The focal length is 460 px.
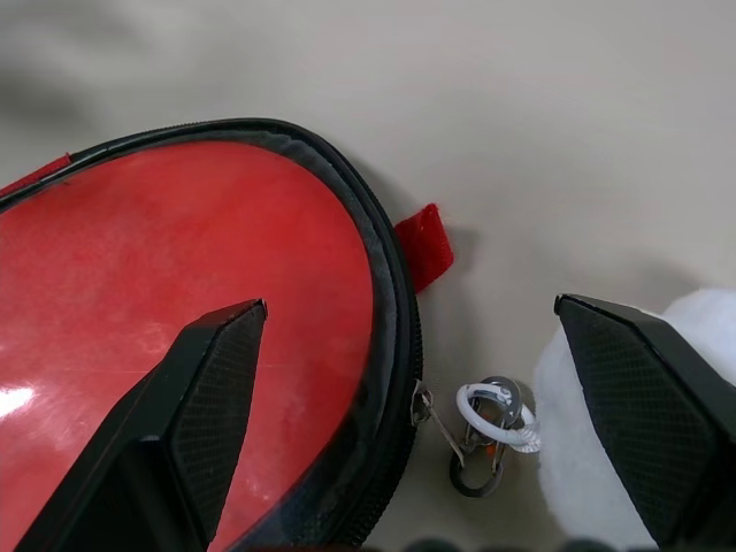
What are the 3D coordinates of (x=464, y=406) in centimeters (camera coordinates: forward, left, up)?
(12.8, -2.9, -3.7)

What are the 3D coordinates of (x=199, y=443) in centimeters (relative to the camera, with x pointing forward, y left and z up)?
(6.6, 2.4, -2.4)

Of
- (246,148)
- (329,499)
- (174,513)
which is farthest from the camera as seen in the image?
(246,148)

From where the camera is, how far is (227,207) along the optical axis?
15.7 centimetres

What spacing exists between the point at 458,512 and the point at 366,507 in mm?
31

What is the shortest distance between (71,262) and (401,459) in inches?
5.21

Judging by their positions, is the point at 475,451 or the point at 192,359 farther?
the point at 475,451

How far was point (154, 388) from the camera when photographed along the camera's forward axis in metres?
0.064

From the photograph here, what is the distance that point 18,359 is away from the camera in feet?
0.481

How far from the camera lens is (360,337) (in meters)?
0.123

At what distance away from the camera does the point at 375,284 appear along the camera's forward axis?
0.130 meters

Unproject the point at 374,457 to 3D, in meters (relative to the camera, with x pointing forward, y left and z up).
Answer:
(0.107, -0.003, -0.043)

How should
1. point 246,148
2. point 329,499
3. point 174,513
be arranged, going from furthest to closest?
point 246,148
point 329,499
point 174,513

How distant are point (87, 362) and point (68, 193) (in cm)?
7.0

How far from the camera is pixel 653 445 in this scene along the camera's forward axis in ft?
0.229

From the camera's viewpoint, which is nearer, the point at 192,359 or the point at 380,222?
the point at 192,359

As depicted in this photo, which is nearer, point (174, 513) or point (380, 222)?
point (174, 513)

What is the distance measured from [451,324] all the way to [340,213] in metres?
0.050

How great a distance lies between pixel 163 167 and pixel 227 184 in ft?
0.093

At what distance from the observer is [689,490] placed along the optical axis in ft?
0.204

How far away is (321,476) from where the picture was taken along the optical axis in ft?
0.359

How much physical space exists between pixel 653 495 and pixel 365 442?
0.060 meters

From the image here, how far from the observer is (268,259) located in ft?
0.476
